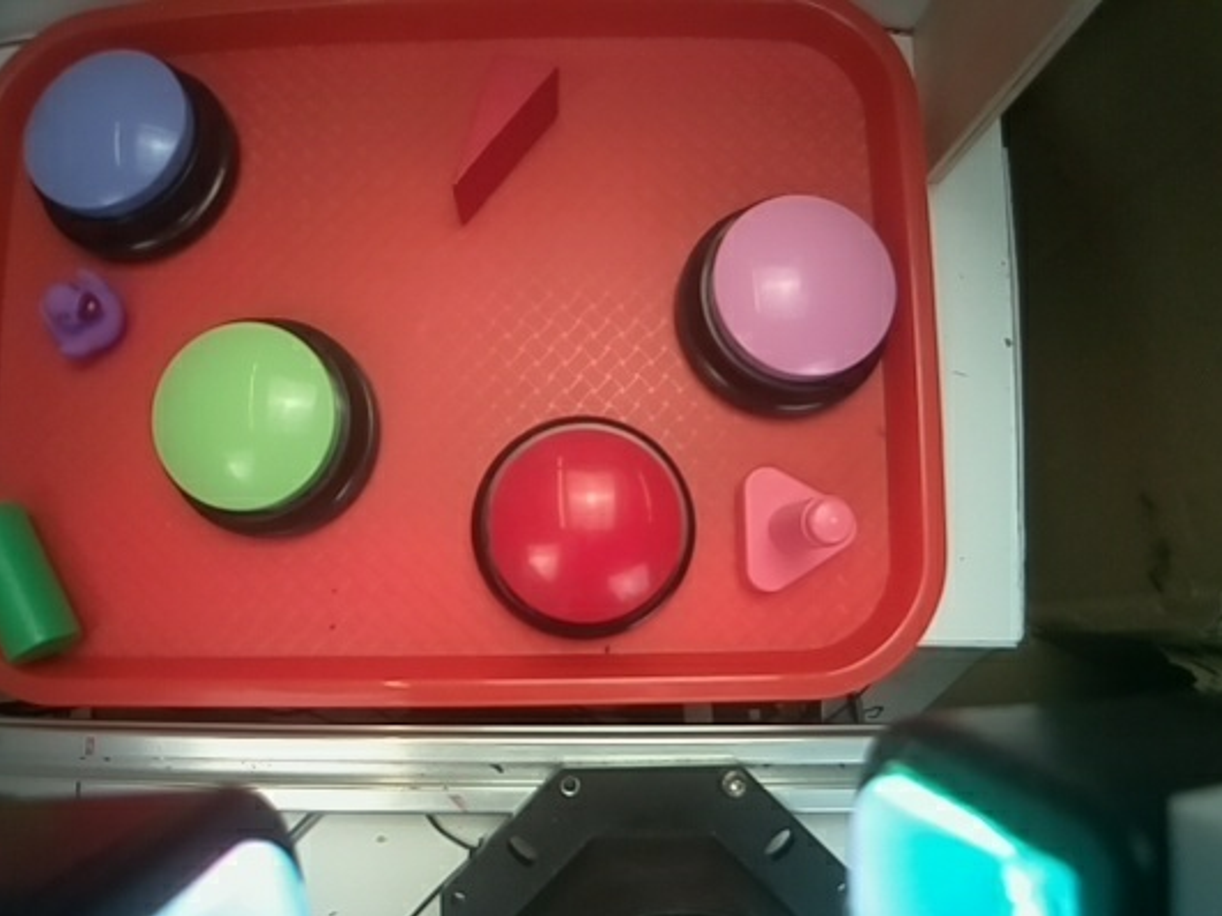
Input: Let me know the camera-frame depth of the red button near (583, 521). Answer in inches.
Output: 10.7 in
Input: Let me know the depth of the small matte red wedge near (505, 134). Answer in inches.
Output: 11.4 in
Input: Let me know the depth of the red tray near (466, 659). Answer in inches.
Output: 11.7 in
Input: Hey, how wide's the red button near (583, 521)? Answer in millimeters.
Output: 80 mm
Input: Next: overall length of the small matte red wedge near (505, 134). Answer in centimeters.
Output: 5.2 cm
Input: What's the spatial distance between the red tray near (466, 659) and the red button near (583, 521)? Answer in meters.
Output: 0.075 m
